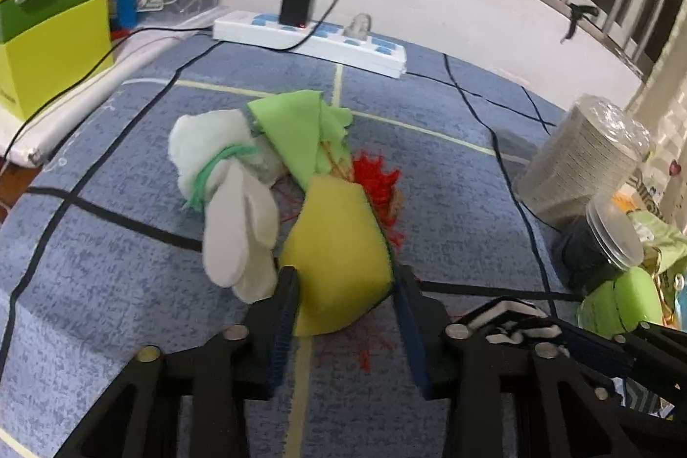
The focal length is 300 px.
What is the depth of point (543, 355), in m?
0.061
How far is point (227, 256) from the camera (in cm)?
12.4
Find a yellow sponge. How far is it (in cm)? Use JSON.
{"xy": [337, 249], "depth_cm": 10.2}
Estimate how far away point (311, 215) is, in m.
0.110
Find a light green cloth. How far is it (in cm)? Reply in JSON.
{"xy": [307, 130], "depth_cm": 20.5}
